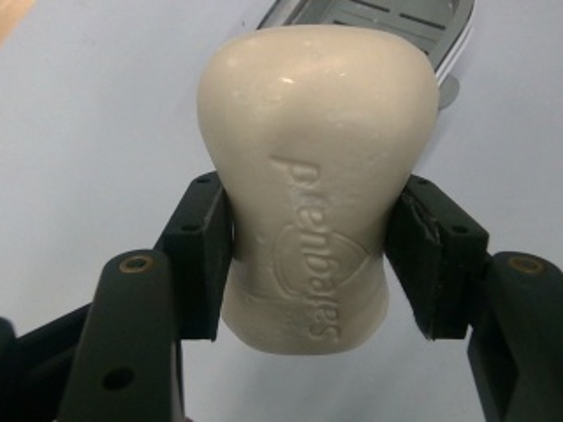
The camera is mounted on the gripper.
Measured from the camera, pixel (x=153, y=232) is 23 cm away.
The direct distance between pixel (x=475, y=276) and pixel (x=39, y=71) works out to 29 cm.
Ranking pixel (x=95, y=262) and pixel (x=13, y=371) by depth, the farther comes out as pixel (x=95, y=262).
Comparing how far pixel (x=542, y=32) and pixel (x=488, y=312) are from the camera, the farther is pixel (x=542, y=32).
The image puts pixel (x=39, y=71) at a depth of 25 cm.
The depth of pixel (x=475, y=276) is 8 cm.
